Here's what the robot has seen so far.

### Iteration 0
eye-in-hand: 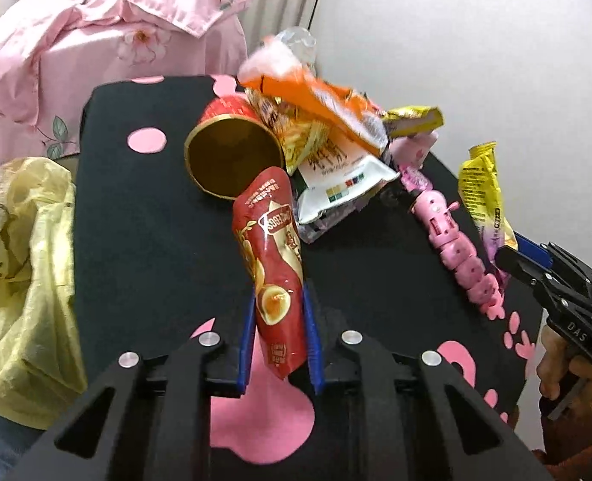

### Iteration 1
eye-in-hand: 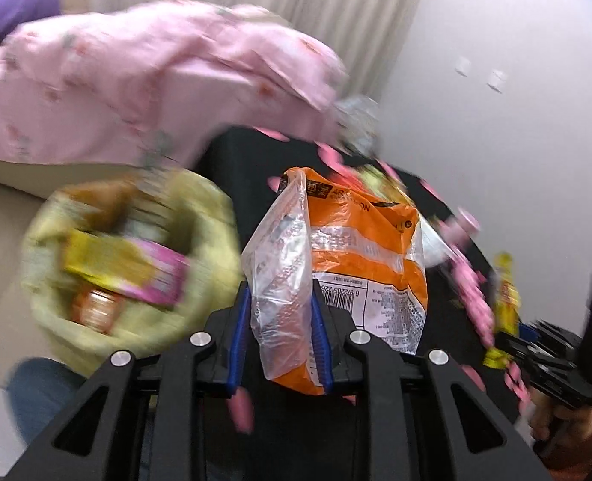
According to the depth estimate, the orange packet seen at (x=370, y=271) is 16.1 cm from the camera.
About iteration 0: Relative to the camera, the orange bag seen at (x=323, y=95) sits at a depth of 14.7 cm.
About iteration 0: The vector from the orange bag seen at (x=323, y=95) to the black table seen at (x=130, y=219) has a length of 15.6 cm.

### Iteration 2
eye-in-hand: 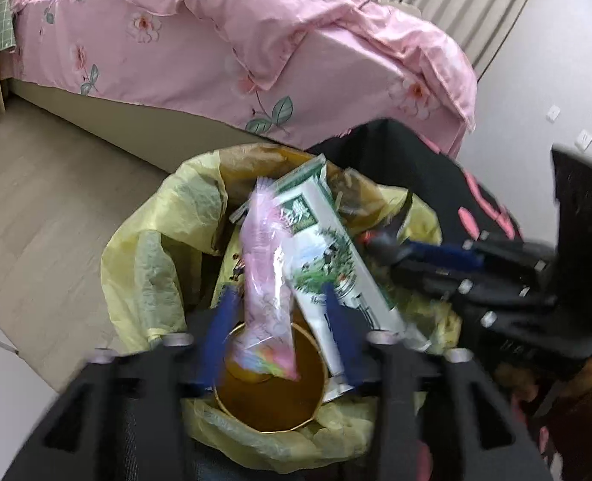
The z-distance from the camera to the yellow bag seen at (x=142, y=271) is 11.2 cm.
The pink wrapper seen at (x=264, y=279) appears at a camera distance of 12.3 cm.
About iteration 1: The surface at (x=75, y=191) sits 21.1 cm from the camera.
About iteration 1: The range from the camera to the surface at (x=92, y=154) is 54.2 cm.
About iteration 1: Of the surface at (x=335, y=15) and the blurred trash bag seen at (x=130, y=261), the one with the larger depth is the surface at (x=335, y=15).
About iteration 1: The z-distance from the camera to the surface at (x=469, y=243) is 49.7 cm.
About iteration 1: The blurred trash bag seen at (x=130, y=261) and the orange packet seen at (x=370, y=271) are 22.1 cm apart.
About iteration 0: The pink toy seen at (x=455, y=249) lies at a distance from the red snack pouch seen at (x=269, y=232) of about 20.7 cm.
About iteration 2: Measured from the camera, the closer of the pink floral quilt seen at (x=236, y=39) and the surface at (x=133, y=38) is the pink floral quilt seen at (x=236, y=39).
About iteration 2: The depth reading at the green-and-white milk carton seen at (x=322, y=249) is 17.6 cm.
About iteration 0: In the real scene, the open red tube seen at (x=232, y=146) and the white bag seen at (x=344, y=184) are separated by 8.4 cm, point to point.
